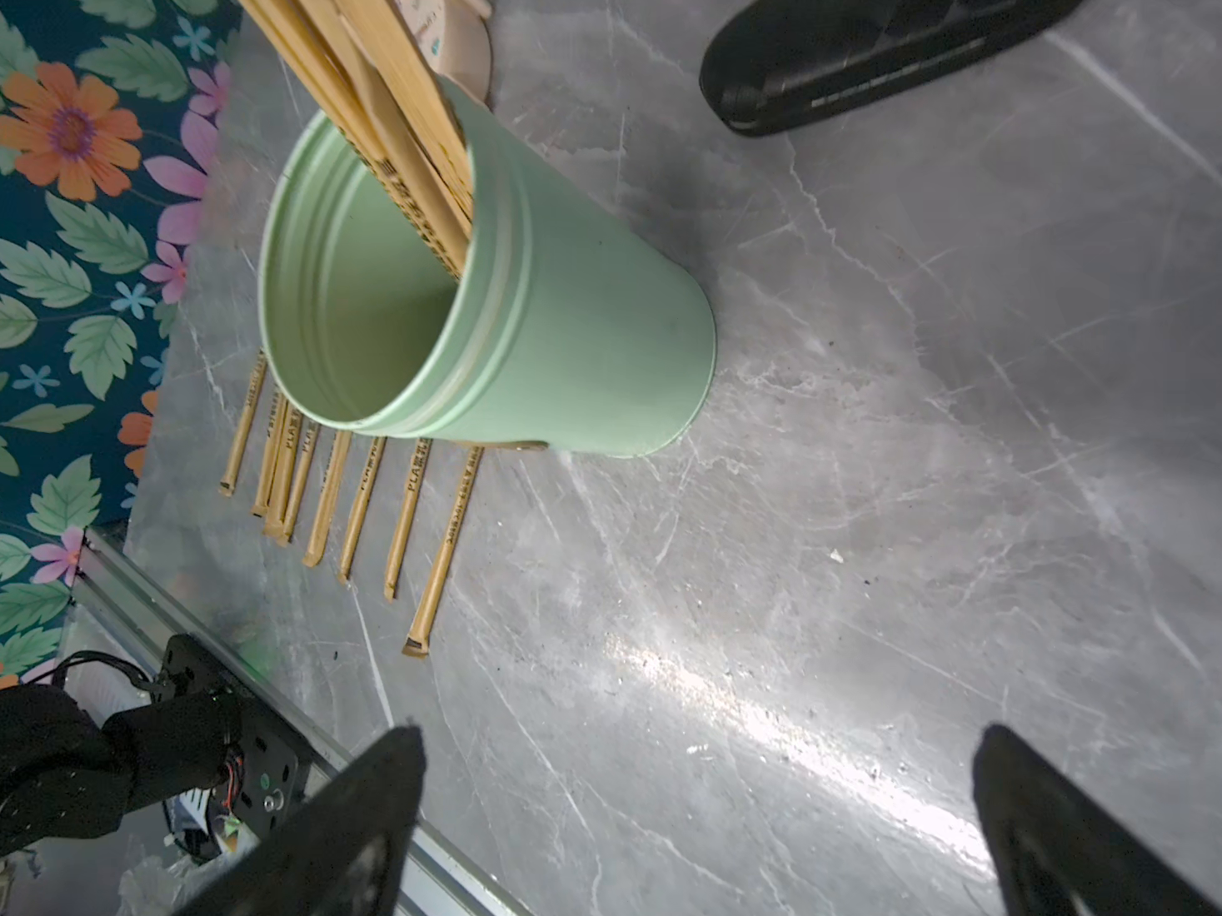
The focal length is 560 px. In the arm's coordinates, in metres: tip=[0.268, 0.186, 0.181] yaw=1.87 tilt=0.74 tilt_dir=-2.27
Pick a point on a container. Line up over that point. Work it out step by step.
Container: pixel (565, 350)
Where the gripper would land: (856, 617)
Offset right in the picture ≈ -0.072 m
Offset up in the picture ≈ 0.090 m
Picture right, in the arm's axes = (cos(yaw), sin(yaw)) = (cos(1.87), sin(1.87)) = (-0.295, 0.956)
Picture up, in the arm's axes = (-sin(yaw), cos(yaw)) = (-0.956, -0.295)
Move = offset right · picture right + offset up · picture up = -0.072 · (-0.295, 0.956) + 0.090 · (-0.956, -0.295) = (-0.065, -0.095) m
Target = tip + move = (0.268, 0.186) + (-0.065, -0.095) = (0.203, 0.091) m
Distance to move = √((-0.065)² + (-0.095)²) = 0.115 m
Already lined up (within 0.02 m)? 0.115 ≥ 0.02, so no
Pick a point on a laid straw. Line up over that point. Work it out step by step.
Laid straw: pixel (420, 630)
Where the gripper would land: (856, 617)
Offset right in the picture ≈ -0.268 m
Offset up in the picture ≈ -0.026 m
Picture right, in the arm's axes = (cos(yaw), sin(yaw)) = (cos(1.87), sin(1.87)) = (-0.295, 0.956)
Picture up, in the arm's axes = (-sin(yaw), cos(yaw)) = (-0.956, -0.295)
Move = offset right · picture right + offset up · picture up = -0.268 · (-0.295, 0.956) + (-0.026) · (-0.956, -0.295) = (0.104, -0.249) m
Target = tip + move = (0.268, 0.186) + (0.104, -0.249) = (0.372, -0.063) m
Distance to move = √(0.104² + (-0.249)²) = 0.270 m
Already lined up (within 0.02 m)? 0.270 ≥ 0.02, so no
